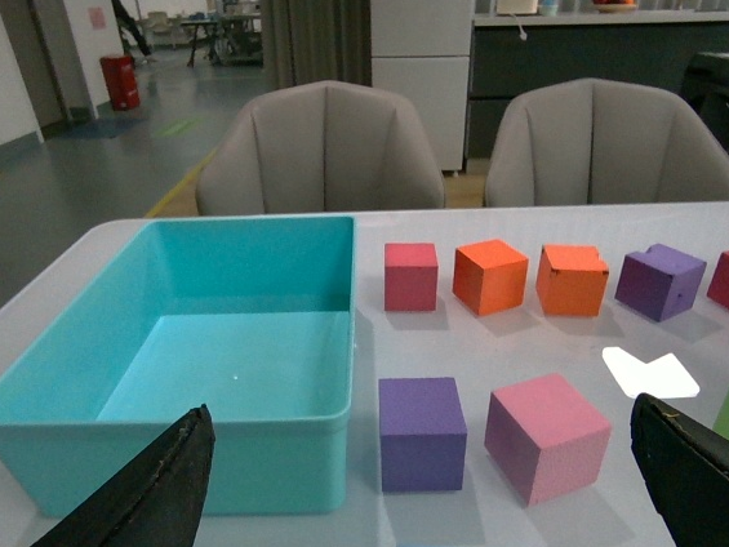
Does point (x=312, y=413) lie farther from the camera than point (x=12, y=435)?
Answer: yes
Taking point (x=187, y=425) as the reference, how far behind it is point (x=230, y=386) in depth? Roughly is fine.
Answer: ~40 centimeters
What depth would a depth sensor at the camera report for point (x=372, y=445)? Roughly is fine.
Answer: ~42 centimeters
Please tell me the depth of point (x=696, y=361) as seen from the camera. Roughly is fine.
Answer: ~50 centimeters
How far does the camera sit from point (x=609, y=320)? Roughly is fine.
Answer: ~57 centimeters
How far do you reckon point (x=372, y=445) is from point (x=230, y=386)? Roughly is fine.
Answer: ~15 centimeters
